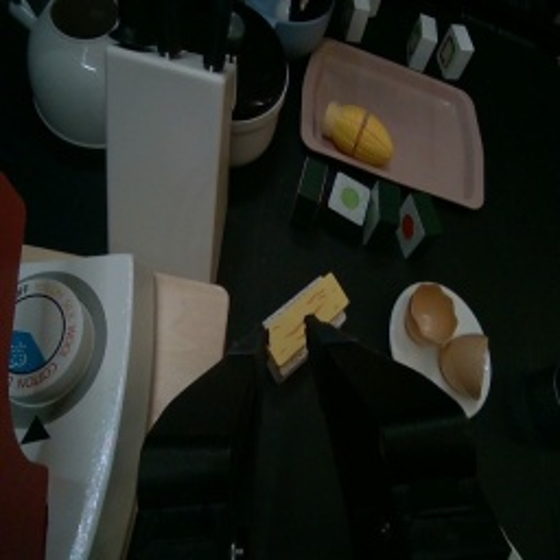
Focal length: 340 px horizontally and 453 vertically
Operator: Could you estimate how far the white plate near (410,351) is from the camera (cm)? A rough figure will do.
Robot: 29 cm
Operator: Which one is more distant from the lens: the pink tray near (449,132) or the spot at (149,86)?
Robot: the pink tray near (449,132)
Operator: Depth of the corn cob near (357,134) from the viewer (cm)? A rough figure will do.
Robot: 34 cm
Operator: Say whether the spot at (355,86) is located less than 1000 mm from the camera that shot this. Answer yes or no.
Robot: yes
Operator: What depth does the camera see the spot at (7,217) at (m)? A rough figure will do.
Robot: 0.09 m
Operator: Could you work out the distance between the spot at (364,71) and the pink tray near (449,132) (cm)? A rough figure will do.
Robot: 12 cm
